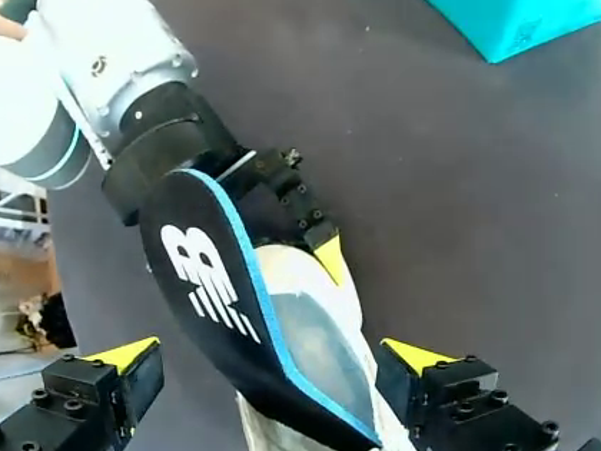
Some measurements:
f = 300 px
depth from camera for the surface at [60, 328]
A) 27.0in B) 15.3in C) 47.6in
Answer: C)
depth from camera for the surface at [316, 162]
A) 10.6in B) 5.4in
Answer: A)
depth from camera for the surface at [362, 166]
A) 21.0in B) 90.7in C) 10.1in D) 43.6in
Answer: C)
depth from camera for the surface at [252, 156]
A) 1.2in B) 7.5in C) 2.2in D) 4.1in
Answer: B)
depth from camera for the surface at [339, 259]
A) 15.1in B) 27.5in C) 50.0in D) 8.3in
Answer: D)
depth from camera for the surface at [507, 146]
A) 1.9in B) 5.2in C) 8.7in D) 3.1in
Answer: C)
